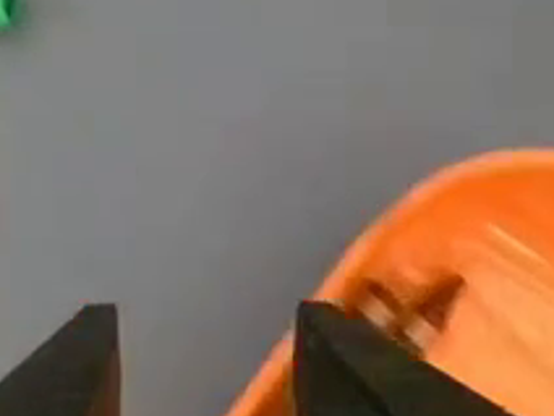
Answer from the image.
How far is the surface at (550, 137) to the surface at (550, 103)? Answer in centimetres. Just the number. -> 0.8
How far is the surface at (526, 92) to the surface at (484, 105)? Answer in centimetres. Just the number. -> 1.0
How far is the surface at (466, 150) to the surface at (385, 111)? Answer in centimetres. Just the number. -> 2.1
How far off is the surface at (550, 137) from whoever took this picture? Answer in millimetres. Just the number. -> 209
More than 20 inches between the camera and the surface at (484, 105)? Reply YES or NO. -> NO
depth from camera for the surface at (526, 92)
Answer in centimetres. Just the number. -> 20.8
